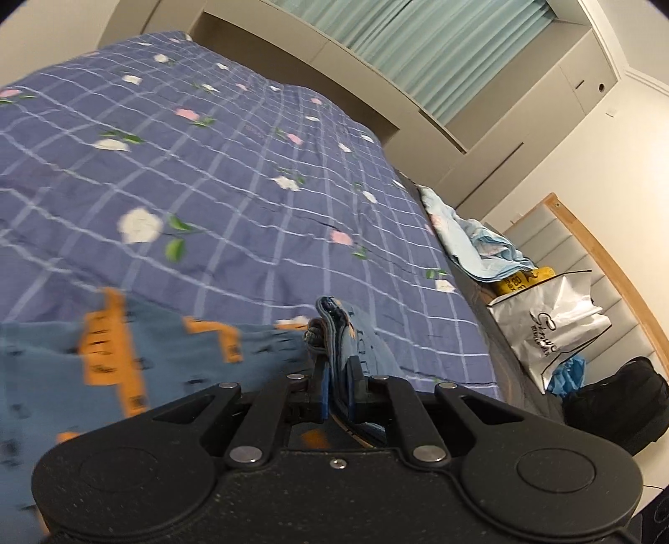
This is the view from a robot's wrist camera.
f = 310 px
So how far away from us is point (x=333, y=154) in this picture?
726 mm
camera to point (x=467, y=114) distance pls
1932 mm
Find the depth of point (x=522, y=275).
1040 mm
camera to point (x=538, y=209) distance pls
1567 mm
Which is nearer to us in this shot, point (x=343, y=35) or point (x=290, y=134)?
point (x=290, y=134)
